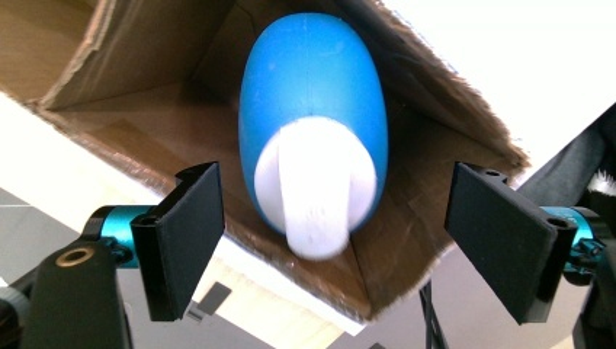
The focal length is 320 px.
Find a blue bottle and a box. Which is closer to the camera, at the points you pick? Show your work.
Blue bottle: at (313, 118), depth ≈ 8.8 cm
Box: at (125, 69), depth ≈ 13.2 cm
Depths: 8.8 < 13.2
Answer: blue bottle
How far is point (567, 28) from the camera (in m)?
0.250
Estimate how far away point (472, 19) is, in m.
0.247
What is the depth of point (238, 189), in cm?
15.1
